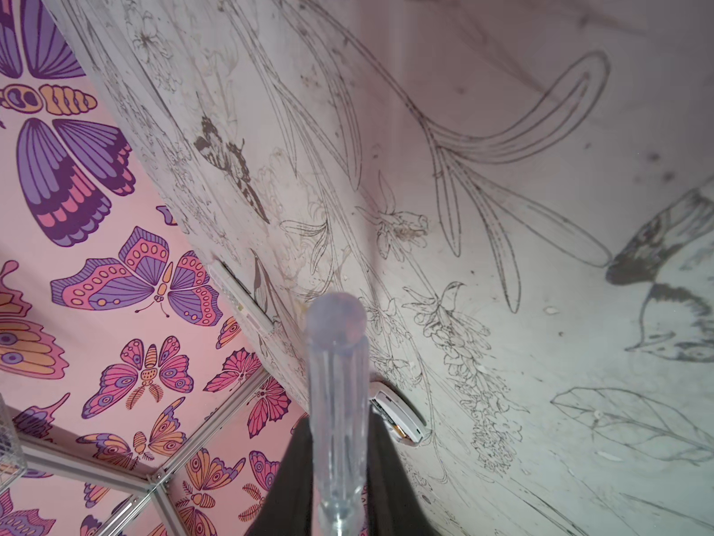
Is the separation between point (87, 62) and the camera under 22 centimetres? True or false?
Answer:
False
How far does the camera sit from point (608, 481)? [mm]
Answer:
From the lens, point (608, 481) is about 147 millimetres away.
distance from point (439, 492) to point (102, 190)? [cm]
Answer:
Point (102, 190) lies at a distance from point (439, 492) of about 60.2 centimetres.
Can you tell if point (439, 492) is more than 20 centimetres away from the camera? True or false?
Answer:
True
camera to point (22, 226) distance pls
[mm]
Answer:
Measured from the camera, point (22, 226) is 381 millimetres away.
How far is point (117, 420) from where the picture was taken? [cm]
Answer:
Point (117, 420) has a depth from the camera of 63.2 centimetres.
